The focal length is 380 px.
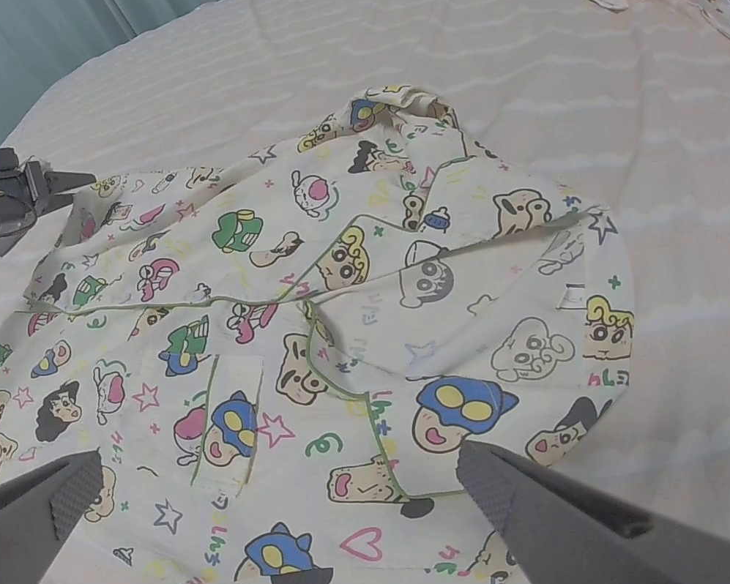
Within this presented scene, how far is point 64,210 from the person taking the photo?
456 millimetres

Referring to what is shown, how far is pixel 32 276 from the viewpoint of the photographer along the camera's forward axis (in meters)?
0.360

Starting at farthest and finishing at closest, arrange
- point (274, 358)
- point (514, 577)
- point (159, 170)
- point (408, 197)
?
1. point (159, 170)
2. point (408, 197)
3. point (274, 358)
4. point (514, 577)

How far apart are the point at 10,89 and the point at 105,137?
1.700 meters

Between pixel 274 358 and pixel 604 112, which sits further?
pixel 604 112

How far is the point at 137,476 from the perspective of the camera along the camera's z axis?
0.225 meters

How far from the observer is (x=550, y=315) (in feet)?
0.769

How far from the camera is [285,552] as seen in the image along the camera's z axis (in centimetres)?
18.9

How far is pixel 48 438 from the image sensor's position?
0.800 ft

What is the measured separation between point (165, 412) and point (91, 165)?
51.8cm

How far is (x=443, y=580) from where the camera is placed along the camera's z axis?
17.0 cm

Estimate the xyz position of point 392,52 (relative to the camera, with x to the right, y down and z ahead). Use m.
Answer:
(0.050, -0.318, 0.461)

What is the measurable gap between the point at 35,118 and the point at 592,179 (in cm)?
148.1

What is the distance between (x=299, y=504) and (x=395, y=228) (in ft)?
0.641

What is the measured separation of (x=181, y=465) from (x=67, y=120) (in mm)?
988

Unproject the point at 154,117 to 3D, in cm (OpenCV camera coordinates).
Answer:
(-35.7, -30.8, 55.0)

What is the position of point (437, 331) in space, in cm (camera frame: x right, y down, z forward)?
(4.8, 2.6, 25.2)

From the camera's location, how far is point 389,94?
0.318m

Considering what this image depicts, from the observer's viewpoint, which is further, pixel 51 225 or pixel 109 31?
pixel 109 31

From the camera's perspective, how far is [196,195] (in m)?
0.374

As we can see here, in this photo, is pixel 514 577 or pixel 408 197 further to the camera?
pixel 408 197

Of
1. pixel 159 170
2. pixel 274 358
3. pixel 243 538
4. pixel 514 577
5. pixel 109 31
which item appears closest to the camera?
pixel 514 577

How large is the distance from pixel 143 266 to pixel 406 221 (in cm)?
25.2
